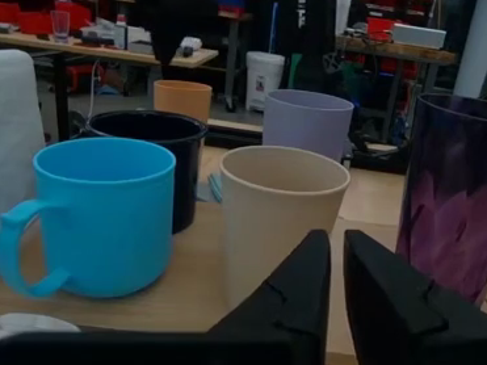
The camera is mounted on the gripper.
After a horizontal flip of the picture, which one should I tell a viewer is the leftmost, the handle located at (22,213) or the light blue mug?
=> The light blue mug.
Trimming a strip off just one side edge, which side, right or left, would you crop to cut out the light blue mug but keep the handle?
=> Right.
